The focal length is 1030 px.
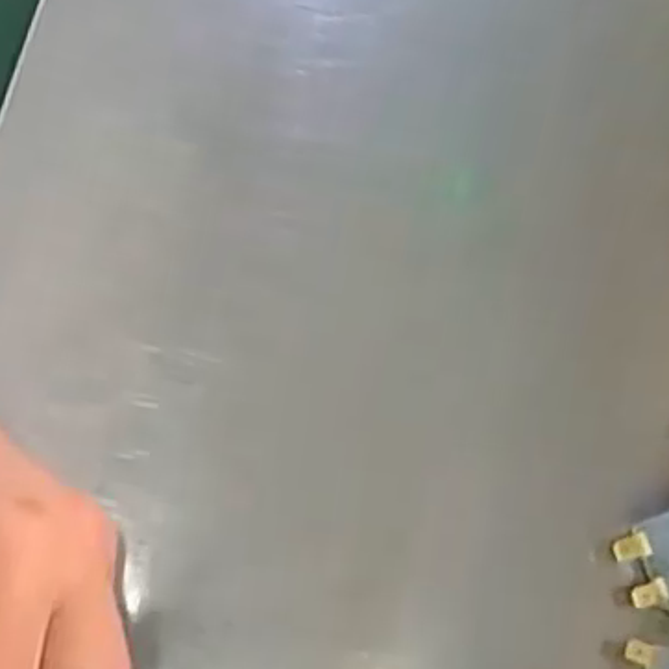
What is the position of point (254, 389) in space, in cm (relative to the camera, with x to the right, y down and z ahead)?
(-3.6, 2.4, 45.6)

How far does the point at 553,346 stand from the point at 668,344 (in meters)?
0.047

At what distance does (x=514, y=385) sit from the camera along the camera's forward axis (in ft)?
1.425

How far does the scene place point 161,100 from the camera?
416 mm

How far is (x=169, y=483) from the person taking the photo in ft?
1.508

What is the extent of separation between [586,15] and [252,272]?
0.552 feet

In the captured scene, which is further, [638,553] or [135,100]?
[135,100]

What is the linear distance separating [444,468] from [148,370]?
137mm

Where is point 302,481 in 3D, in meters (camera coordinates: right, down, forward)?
(-0.014, 0.066, 0.457)

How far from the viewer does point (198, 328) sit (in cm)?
45.1

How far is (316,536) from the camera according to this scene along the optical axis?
1.498ft

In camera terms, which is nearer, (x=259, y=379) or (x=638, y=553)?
(x=638, y=553)

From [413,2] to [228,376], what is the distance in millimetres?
174

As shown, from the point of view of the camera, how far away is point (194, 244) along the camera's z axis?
44.0cm

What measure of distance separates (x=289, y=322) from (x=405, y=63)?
0.120 m

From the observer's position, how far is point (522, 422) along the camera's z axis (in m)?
0.436

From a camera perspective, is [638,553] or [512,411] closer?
[638,553]

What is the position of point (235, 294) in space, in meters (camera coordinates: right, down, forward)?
(-0.043, -0.017, 0.446)

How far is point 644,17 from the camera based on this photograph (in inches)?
15.50

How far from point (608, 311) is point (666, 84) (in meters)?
0.089

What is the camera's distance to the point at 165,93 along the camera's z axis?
1.361ft
